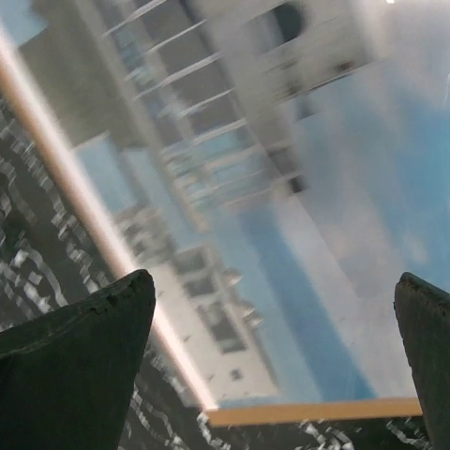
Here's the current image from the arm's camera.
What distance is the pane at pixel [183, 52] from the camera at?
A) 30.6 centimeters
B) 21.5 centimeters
B) 21.5 centimeters
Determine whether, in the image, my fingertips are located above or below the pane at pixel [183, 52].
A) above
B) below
B) below
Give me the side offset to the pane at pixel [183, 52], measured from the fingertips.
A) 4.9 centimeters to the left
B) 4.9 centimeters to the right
A) 4.9 centimeters to the left
